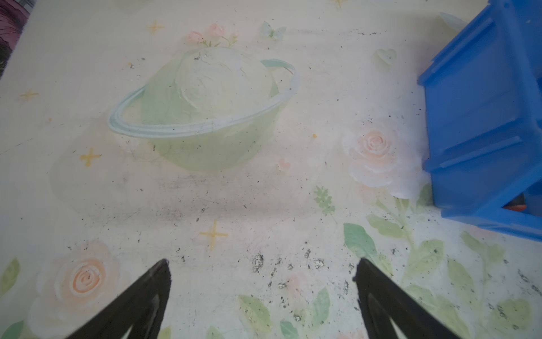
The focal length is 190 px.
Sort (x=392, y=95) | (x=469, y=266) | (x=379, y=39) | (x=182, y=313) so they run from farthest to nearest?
(x=379, y=39)
(x=392, y=95)
(x=469, y=266)
(x=182, y=313)

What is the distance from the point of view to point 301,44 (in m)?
0.318

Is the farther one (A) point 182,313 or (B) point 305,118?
(B) point 305,118

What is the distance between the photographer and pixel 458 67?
0.238 metres

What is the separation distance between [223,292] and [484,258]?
0.310 meters

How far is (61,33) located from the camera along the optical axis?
0.993ft

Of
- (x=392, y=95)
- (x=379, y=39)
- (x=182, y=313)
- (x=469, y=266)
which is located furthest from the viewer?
(x=379, y=39)

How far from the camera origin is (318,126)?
0.891 feet

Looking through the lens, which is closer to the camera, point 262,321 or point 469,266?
point 262,321

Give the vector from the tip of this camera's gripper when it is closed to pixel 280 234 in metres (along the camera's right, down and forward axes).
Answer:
(0.018, 0.027, 0.131)

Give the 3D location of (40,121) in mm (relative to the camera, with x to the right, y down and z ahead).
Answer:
(-302, -53, 255)

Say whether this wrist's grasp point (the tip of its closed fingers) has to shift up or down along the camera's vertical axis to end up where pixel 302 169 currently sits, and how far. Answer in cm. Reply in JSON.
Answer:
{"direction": "up", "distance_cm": 4.5}

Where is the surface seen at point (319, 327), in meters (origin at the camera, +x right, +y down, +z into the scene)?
(0.057, 0.159, 0.199)

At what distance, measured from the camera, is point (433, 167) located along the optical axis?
0.792 feet

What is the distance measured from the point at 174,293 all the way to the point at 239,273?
0.070 m

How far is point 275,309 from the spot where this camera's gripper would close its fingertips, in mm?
143

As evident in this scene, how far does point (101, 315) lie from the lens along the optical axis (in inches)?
2.40

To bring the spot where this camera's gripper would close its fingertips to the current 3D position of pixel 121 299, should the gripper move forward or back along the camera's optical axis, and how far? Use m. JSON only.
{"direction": "back", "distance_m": 0.027}

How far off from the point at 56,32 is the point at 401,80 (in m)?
0.556

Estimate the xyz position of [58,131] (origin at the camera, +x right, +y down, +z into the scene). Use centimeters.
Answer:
(-27.4, -4.0, 25.1)

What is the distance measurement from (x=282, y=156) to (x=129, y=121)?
0.215m

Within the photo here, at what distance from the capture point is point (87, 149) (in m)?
0.246

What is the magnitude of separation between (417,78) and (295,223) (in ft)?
0.968

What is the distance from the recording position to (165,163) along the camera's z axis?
245 millimetres

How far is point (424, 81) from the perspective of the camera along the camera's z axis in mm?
288

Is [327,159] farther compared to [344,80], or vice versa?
[344,80]

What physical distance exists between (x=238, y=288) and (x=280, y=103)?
22.8 centimetres
